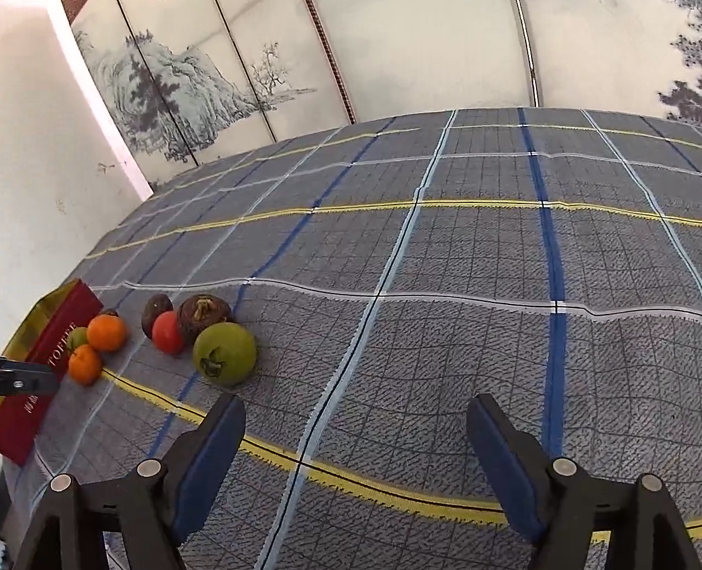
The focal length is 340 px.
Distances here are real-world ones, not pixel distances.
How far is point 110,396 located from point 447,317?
0.258m

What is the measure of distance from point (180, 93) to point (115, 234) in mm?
962

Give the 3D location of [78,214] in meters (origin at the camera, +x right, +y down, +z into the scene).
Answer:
(-1.483, -0.412, 1.388)

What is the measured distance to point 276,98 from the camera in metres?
1.043

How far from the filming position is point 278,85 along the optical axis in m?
0.995

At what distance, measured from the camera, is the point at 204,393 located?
18.6 centimetres

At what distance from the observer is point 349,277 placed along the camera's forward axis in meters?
0.229

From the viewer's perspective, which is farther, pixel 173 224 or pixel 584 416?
pixel 173 224

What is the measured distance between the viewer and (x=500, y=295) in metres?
0.174

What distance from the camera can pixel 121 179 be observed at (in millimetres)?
1609

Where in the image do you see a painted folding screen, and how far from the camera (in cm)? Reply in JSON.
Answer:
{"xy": [358, 31], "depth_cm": 68.5}

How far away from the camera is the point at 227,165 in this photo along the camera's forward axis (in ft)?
2.114

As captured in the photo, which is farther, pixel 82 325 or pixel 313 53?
pixel 313 53

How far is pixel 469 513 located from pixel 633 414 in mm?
81

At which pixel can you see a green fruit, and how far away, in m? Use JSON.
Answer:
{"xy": [224, 353], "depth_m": 0.172}

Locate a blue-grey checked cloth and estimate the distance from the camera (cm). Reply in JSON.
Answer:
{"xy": [468, 275], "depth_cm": 19.5}

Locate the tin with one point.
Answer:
[51, 360]

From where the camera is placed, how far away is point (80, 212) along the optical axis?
1399 mm

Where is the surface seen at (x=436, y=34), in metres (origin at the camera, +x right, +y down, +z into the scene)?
(0.197, -0.598, 0.628)

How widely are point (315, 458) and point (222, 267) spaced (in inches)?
8.47

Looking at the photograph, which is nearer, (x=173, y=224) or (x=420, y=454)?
(x=420, y=454)
